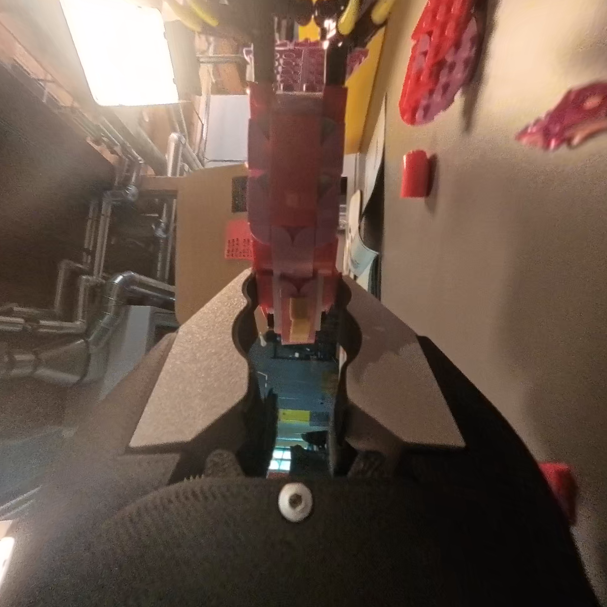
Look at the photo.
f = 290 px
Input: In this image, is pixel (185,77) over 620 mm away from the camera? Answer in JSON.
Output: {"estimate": true}
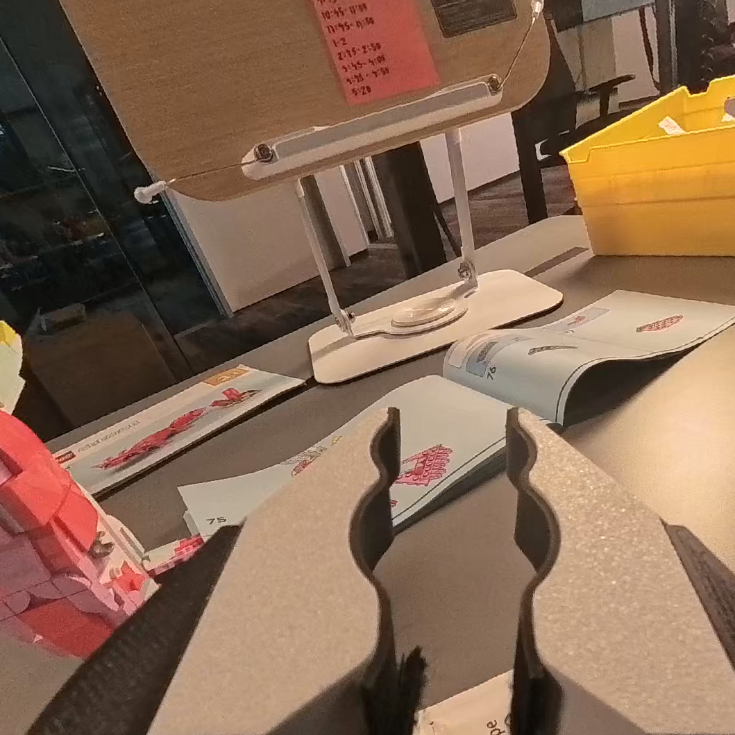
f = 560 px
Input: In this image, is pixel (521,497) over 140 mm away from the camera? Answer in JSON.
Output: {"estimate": false}
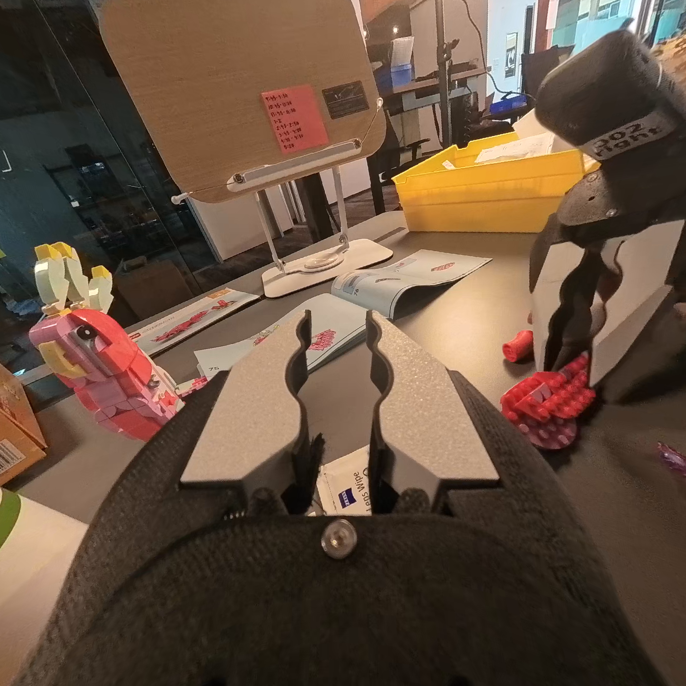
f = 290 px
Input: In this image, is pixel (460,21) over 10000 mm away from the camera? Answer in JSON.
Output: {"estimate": false}
